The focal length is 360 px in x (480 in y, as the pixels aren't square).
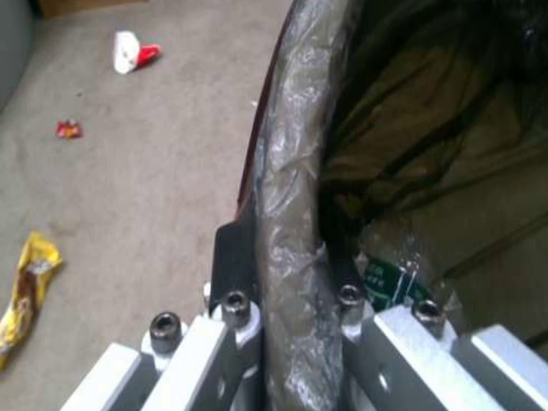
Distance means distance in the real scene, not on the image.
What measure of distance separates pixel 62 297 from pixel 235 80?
61.2 centimetres

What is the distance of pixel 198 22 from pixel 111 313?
2.780 feet

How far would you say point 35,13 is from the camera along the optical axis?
130.3 cm

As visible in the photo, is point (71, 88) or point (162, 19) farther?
point (162, 19)

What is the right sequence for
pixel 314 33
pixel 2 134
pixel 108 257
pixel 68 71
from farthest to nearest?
pixel 68 71 > pixel 2 134 > pixel 108 257 > pixel 314 33

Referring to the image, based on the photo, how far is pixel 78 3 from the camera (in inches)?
51.32

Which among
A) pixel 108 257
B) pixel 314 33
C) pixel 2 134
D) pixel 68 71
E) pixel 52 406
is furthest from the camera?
pixel 68 71

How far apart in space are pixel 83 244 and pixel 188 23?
0.737m

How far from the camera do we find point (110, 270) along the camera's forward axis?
67.1cm

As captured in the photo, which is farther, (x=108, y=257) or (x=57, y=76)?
(x=57, y=76)

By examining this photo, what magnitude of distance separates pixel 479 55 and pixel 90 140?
903 mm

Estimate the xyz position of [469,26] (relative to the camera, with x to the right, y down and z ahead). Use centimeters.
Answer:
(9.5, -6.6, 18.5)

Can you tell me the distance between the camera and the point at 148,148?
865mm

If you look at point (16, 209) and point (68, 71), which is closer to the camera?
point (16, 209)

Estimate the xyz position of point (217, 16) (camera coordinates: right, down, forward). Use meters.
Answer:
(-0.195, -0.486, 1.230)

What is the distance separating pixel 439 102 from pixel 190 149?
720 millimetres

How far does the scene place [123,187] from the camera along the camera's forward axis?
795 millimetres

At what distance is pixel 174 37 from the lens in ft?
3.826

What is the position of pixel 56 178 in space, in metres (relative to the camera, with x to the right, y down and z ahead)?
(-0.515, -0.049, 0.815)

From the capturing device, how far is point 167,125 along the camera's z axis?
910mm

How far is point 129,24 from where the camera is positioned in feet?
4.050

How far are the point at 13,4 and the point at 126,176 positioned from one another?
64.9cm

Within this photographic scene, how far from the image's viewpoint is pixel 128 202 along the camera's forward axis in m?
0.769
